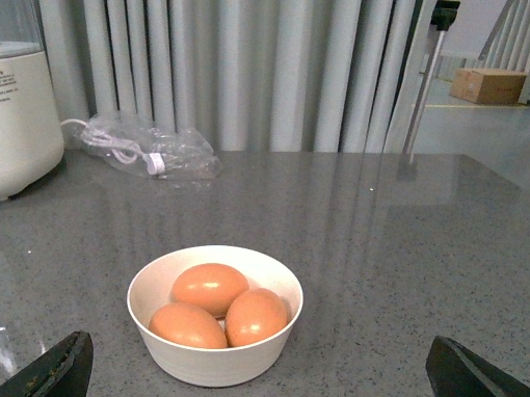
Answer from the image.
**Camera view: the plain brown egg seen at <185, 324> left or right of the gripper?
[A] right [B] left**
B

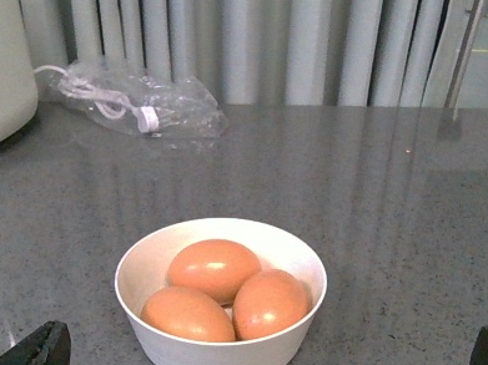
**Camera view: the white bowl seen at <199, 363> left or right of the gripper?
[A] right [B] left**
B

